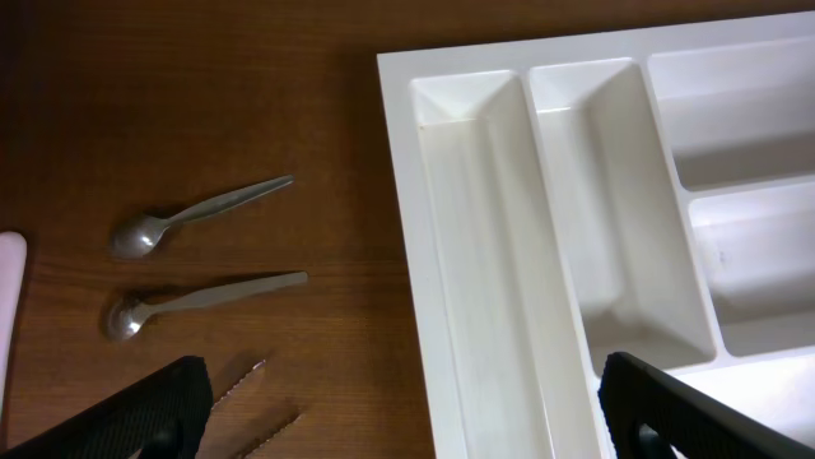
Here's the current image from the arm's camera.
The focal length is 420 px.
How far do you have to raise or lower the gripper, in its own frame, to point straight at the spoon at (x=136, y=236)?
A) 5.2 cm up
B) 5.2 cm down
B
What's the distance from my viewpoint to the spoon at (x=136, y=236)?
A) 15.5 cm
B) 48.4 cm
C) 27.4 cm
C
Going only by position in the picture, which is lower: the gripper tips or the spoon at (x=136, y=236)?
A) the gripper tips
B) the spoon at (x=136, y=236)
A
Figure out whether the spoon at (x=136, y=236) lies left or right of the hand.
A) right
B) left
B
